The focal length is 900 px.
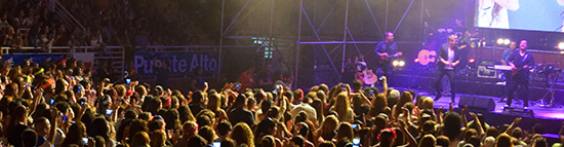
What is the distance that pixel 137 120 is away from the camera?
7.29 m

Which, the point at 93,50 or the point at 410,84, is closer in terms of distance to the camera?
the point at 93,50

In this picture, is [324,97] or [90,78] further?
[90,78]

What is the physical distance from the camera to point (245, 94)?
33.5 feet

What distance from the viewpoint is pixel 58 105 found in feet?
27.2

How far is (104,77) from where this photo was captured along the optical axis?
57.6ft

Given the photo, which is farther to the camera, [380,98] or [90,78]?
[90,78]

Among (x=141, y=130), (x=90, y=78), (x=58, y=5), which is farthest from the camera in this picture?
(x=58, y=5)

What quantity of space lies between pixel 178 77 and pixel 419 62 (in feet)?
20.8

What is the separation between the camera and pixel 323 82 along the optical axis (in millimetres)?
20803

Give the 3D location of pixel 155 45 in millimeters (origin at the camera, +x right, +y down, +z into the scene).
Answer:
(-2770, -604, 19519)

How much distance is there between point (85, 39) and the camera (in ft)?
59.8

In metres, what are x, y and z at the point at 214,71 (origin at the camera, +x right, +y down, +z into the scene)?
(-1.55, -0.05, 20.70)

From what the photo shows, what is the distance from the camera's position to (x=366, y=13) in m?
25.7

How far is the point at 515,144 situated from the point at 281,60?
467 inches

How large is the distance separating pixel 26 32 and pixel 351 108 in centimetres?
900

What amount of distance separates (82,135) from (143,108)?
3260 millimetres

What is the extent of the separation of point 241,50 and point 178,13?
307cm

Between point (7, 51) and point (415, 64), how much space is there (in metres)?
11.0

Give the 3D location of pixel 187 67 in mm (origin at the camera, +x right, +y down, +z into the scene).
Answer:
(-2085, -134, 19673)

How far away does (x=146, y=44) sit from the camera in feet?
63.1

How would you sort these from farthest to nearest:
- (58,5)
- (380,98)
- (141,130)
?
(58,5), (380,98), (141,130)

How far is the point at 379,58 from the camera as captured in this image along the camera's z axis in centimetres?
2199
